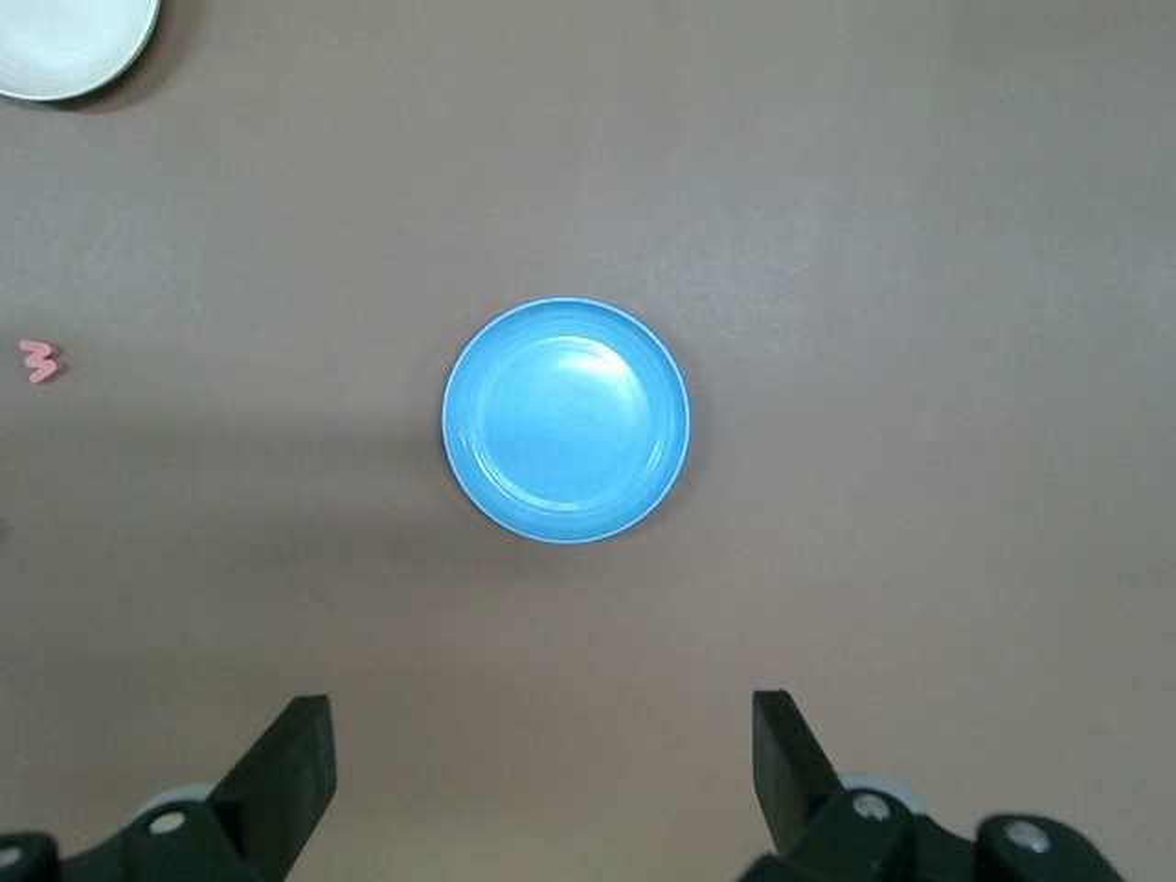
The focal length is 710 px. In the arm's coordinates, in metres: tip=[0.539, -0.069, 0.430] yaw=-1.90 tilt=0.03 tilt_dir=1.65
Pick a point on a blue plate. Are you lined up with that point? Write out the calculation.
Blue plate: at (566, 421)
Spot straight below the gripper: (587, 450)
Offset right in the image ≈ -0.017 m
Offset up in the image ≈ 0.024 m
Image right, in the arm's axes = (cos(yaw), sin(yaw)) = (cos(-1.90), sin(-1.90)) = (-0.323, -0.946)
Image up, in the arm's axes = (-sin(yaw), cos(yaw)) = (0.946, -0.323)
Move = offset right * image right + offset up * image up = -0.017 * (-0.323, -0.946) + 0.024 * (0.946, -0.323) = (0.028, 0.008) m
New position = tip + move = (0.539, -0.069) + (0.028, 0.008) = (0.567, -0.061) m
Length of the move = sqrt(0.028^2 + 0.008^2) = 0.029 m
Lined up (within 0.02 m)? 0.029 >= 0.02, so no
